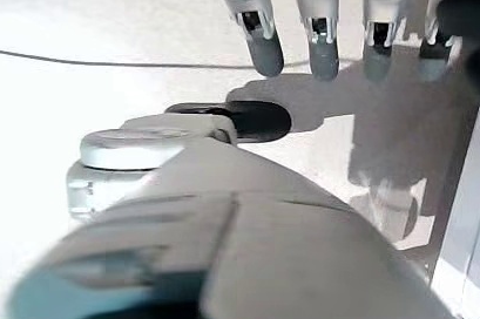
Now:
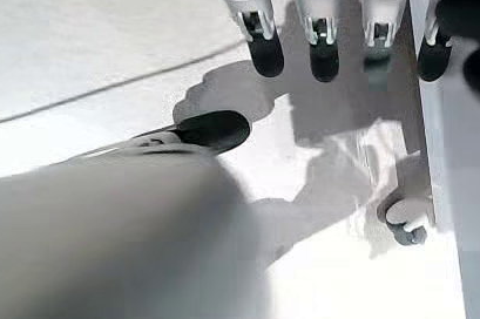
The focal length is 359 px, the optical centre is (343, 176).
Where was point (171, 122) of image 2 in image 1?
[224, 101]
